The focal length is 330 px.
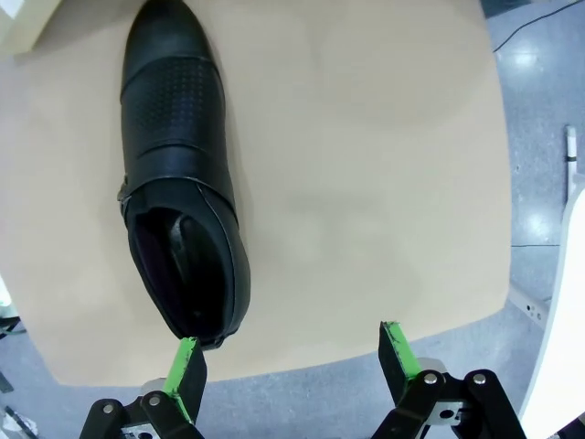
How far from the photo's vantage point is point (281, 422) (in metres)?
1.472

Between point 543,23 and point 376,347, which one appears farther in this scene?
point 543,23

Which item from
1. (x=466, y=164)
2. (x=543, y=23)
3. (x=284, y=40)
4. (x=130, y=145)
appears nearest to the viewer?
(x=130, y=145)

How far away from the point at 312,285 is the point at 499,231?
20.6 cm

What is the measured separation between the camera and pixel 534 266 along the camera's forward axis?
4.286 feet

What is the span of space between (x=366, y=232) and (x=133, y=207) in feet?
0.646

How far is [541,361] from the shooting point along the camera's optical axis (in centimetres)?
37.5

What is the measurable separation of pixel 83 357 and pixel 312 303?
0.930ft

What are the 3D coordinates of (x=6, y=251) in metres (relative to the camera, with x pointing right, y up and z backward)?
(-0.334, -0.030, -0.289)

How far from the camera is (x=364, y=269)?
0.307 m

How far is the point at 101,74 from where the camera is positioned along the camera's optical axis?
24.7 centimetres

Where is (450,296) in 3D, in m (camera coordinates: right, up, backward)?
(0.168, -0.075, -0.322)

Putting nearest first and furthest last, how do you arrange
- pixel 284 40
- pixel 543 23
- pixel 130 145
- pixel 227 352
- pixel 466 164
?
1. pixel 130 145
2. pixel 284 40
3. pixel 466 164
4. pixel 227 352
5. pixel 543 23

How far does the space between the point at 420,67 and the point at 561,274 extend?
318 mm

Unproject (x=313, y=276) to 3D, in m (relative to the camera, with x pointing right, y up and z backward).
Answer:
(0.020, -0.047, -0.306)

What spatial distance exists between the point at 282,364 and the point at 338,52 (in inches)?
11.99

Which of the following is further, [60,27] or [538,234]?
[538,234]

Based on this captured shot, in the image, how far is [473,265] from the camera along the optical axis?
12.36 inches

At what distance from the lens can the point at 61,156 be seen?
26.5cm

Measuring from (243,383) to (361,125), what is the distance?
55.54 inches

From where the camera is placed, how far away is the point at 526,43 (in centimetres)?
102.6

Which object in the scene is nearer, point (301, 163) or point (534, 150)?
point (301, 163)

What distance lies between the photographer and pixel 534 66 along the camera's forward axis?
105.4 centimetres
